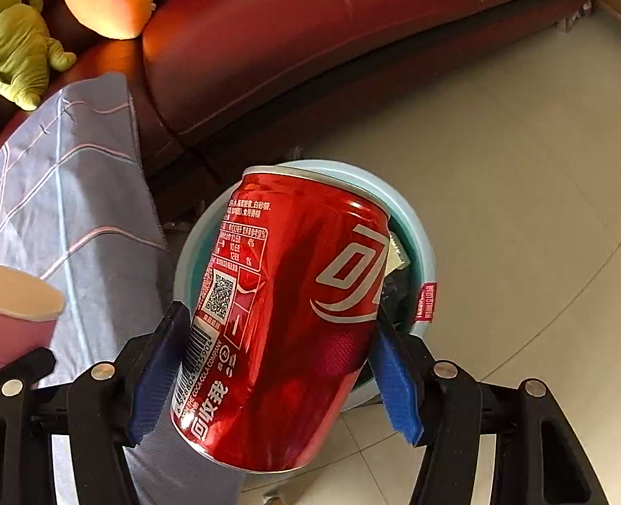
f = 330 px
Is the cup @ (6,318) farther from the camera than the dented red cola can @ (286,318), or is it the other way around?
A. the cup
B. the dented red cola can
A.
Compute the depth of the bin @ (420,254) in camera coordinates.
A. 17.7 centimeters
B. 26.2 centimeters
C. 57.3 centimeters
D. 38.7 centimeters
B.
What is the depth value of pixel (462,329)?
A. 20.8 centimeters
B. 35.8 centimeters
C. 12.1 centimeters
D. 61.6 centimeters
D.
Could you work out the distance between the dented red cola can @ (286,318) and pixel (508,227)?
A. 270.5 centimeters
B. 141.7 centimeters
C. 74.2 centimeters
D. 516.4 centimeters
C.
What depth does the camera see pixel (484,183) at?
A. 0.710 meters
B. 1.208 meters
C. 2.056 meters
A.
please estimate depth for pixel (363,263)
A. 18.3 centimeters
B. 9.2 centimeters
B.
